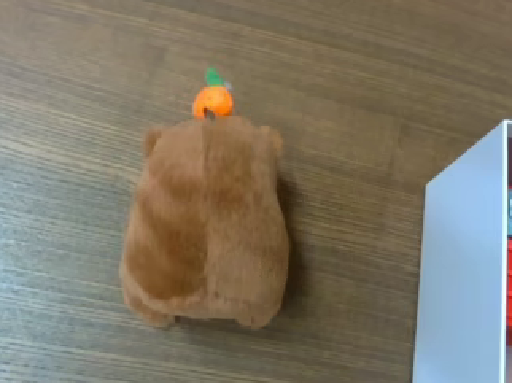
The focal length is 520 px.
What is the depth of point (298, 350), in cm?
29.6
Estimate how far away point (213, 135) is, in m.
0.235
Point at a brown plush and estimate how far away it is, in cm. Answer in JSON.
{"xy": [204, 255], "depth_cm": 21.8}
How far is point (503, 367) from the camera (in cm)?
22.3
